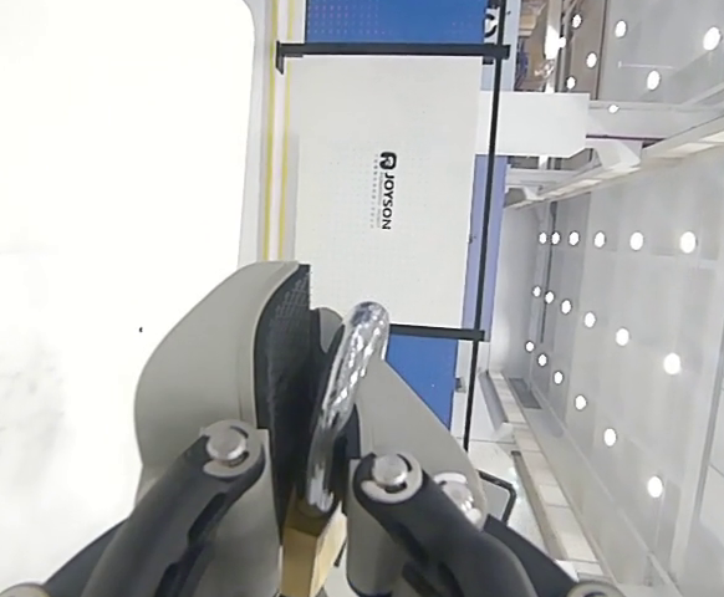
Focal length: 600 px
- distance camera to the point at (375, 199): 3.138 m.
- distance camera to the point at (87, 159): 0.351 m.
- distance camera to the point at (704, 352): 7.200 m.
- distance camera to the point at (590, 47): 8.676 m.
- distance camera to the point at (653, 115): 7.381 m.
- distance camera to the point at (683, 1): 7.195 m.
